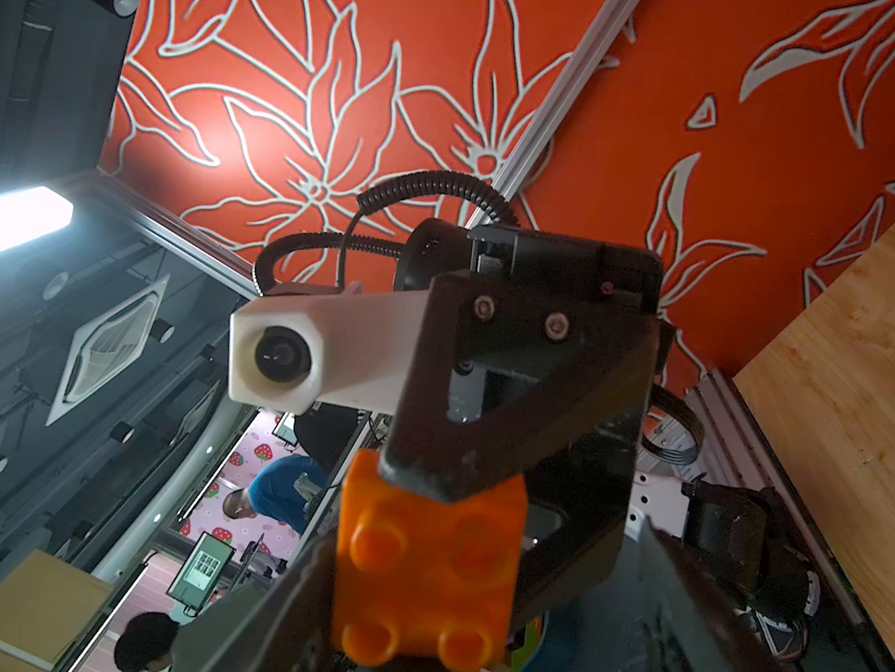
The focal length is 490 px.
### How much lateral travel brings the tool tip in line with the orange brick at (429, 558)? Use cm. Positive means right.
-1.1

